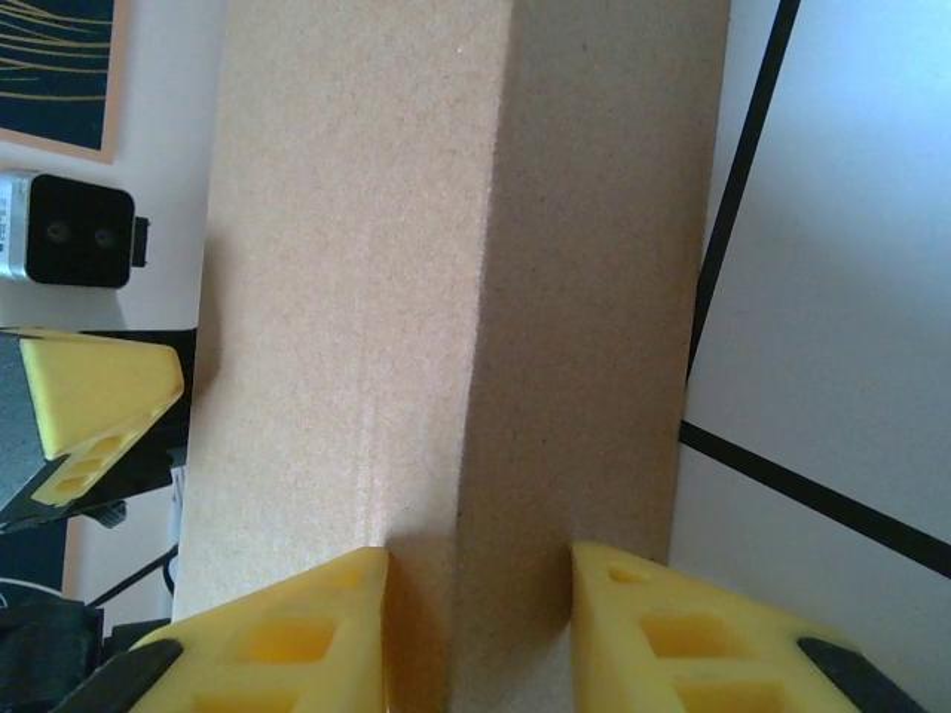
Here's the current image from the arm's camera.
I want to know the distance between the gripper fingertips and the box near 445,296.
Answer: The distance from the fingertips to the box near 445,296 is 5 centimeters.
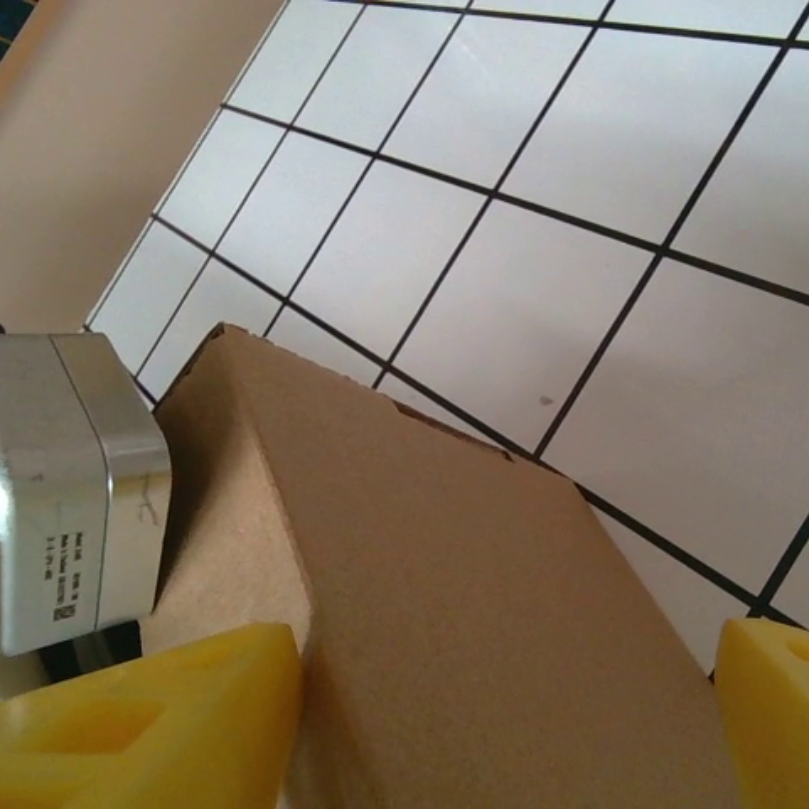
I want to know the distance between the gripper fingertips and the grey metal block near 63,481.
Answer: The distance from the fingertips to the grey metal block near 63,481 is 7 centimeters.
